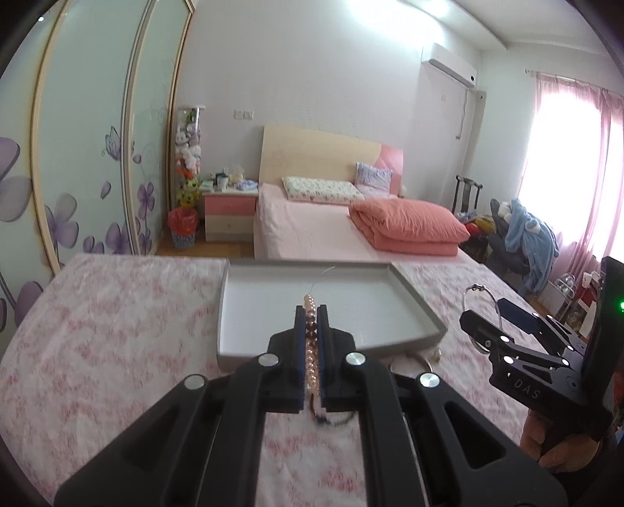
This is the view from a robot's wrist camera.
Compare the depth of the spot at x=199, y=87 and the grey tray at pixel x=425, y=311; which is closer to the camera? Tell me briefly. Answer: The closer one is the grey tray at pixel x=425, y=311.
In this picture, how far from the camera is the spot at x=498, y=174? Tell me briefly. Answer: It's 2.14 meters away.
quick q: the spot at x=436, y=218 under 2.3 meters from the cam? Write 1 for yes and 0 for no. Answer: 1
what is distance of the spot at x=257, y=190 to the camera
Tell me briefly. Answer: I'd say 1.96 meters.
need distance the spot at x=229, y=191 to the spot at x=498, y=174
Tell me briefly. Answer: Estimated: 3.00 meters.
